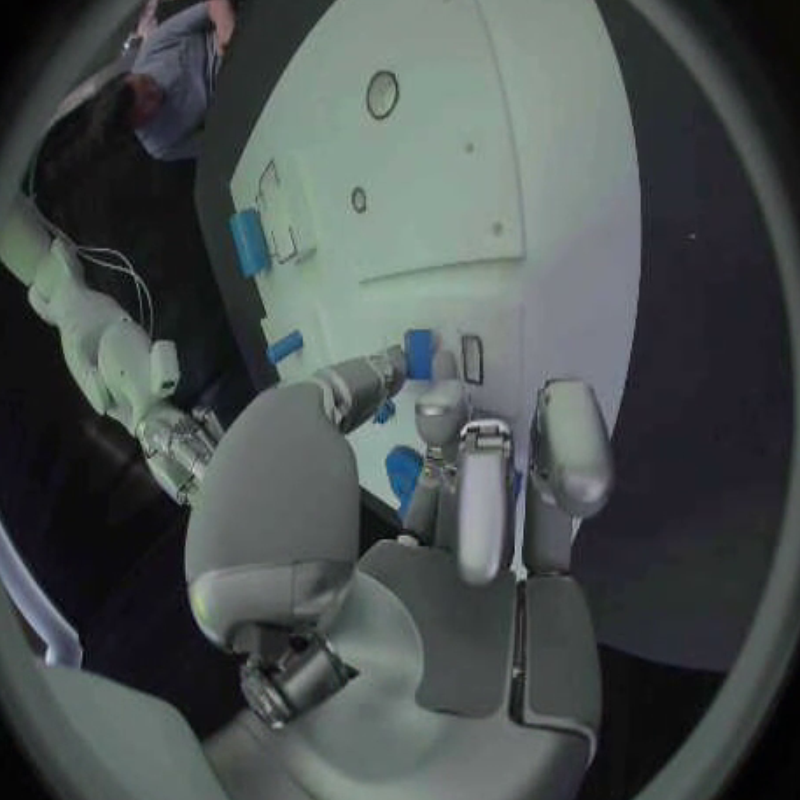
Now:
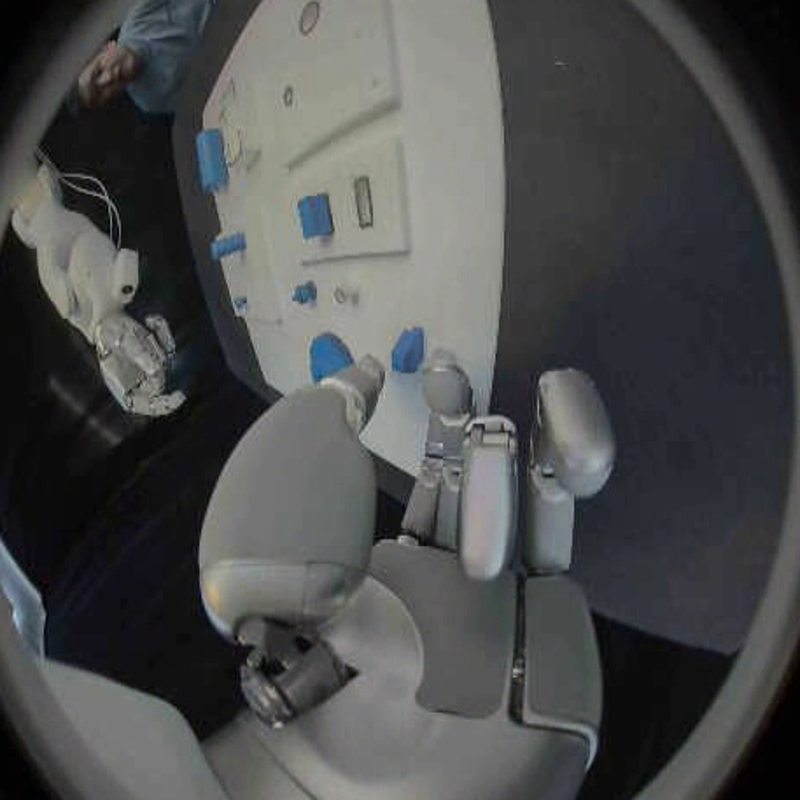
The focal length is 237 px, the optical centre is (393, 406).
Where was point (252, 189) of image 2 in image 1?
[307, 287]
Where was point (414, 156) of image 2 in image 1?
[534, 323]
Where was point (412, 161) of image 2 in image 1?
[531, 328]
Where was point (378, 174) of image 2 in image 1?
[492, 334]
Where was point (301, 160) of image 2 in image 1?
[380, 279]
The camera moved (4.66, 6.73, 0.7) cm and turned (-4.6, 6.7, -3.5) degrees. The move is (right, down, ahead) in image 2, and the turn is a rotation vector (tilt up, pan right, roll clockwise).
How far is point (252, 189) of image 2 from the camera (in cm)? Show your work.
Same point in image 1: (307, 287)
Lens distortion: too large to triangulate
Estimated depth ≈ 17.7 cm
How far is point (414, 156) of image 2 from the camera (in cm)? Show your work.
Same point in image 1: (534, 323)
Lens distortion: too large to triangulate
Estimated depth ≈ 9.6 cm
